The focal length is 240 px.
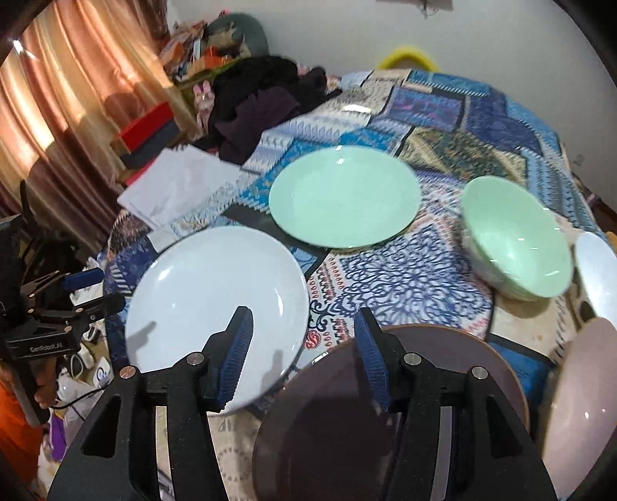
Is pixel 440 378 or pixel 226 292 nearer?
pixel 440 378

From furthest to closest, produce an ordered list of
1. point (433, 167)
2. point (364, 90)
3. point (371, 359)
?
point (364, 90), point (433, 167), point (371, 359)

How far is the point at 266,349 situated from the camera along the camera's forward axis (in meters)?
0.181

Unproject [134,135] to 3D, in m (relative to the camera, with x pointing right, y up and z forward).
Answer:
(-0.655, 0.475, 0.674)

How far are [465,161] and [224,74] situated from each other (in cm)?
70.9

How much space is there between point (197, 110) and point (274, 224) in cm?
85.9

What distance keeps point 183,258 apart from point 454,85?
2.517 ft

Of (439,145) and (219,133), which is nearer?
(439,145)

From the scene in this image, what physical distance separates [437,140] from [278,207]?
11.13 inches

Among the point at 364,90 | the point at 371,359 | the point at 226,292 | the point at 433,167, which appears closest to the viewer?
the point at 371,359

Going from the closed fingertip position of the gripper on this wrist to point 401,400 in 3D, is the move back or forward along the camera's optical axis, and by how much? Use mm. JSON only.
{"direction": "back", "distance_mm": 68}

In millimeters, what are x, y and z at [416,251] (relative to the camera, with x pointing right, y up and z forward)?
(109, 4, 209)

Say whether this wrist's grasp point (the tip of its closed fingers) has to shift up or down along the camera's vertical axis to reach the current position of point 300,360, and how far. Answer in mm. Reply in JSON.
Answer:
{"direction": "down", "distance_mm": 45}

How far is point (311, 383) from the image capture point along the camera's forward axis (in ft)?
0.453

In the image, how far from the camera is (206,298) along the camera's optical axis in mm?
227

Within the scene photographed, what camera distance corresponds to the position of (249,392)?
155 millimetres

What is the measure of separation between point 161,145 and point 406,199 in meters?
0.989

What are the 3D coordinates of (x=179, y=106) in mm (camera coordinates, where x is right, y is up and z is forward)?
(-821, 1003, 1208)

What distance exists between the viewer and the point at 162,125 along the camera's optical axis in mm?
768

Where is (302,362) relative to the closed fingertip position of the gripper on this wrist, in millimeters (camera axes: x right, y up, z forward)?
(-1, -46, 44)

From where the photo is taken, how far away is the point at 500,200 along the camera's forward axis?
18.9 centimetres

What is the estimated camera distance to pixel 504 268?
0.131 metres

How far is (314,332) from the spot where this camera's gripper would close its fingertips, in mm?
65

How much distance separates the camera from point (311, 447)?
0.114m

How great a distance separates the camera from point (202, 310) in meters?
0.220

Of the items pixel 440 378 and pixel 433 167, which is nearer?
pixel 440 378

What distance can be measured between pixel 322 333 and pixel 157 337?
0.542 feet
